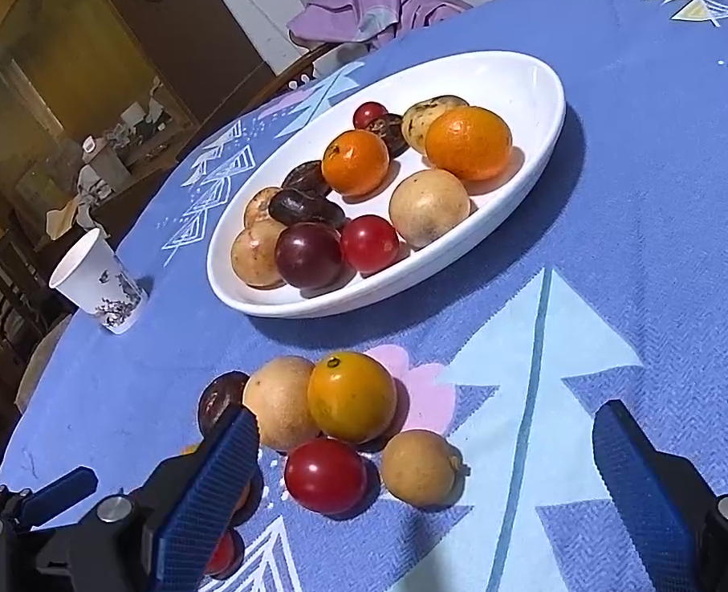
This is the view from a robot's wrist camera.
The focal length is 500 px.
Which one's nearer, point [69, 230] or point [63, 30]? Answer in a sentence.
Out of point [69, 230] and point [63, 30], closest to the camera is point [63, 30].

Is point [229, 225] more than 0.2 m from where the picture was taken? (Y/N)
Y

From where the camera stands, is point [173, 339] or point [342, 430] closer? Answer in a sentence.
In this photo, of point [173, 339] and point [342, 430], the one closer to the camera is point [342, 430].

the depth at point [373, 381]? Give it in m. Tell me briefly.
Along the camera's viewing axis, point [373, 381] is 0.193 m out.

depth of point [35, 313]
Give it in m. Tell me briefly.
Looking through the camera, point [35, 313] is about 1.805 m away.

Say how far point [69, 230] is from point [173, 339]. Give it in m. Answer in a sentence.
The direct distance between point [69, 230] and point [173, 339] works out to 1.404 m.

